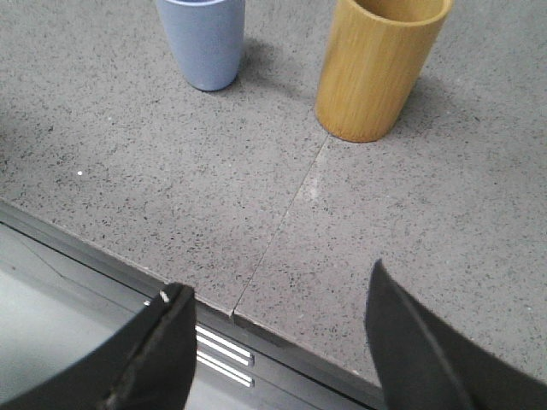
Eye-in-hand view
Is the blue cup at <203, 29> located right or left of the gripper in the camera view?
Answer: Left
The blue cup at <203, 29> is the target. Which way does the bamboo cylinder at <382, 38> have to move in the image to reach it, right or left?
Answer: Left
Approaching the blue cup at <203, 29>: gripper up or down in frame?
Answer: Up
